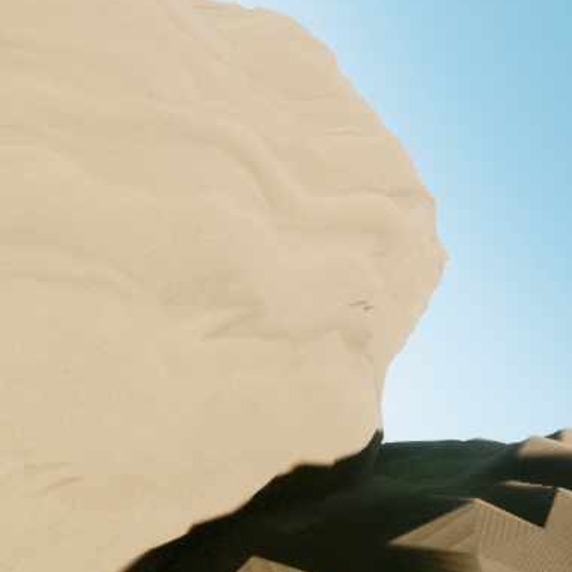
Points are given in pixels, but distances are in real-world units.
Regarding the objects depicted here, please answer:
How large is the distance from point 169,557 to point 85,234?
4.20m

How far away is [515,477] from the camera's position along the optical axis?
585 centimetres

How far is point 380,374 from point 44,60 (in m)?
6.81

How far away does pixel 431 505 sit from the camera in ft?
17.0

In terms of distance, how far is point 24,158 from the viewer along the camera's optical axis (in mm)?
5707

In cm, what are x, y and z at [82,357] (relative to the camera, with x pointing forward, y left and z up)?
(511, 210, -76)

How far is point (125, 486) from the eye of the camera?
550 centimetres

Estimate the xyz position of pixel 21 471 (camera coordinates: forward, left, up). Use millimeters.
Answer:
(4802, 2568, -1831)

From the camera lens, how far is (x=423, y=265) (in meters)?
9.55

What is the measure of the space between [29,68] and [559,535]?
7.93 metres

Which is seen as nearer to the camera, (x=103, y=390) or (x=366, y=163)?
(x=103, y=390)

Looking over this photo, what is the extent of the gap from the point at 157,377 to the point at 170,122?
3638 millimetres

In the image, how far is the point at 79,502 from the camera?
5.25m

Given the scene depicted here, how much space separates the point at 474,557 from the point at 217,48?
8.34 meters

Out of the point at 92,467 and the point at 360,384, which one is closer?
the point at 92,467

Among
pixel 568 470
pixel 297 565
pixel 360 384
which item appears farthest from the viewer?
pixel 360 384

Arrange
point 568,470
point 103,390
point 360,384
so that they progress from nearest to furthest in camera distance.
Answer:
point 103,390 → point 568,470 → point 360,384

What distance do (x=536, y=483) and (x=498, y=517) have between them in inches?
49.6

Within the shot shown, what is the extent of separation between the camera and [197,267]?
6.15m

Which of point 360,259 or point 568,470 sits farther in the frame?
point 360,259

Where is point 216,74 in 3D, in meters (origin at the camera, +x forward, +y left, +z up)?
(7.99, 1.10, 3.39)

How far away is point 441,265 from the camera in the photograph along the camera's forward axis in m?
10.5

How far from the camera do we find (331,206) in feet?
27.1
